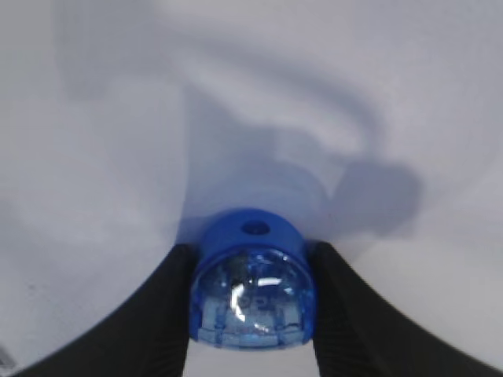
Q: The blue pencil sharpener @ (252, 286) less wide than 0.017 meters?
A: no
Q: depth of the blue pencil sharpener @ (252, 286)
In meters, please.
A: 0.100
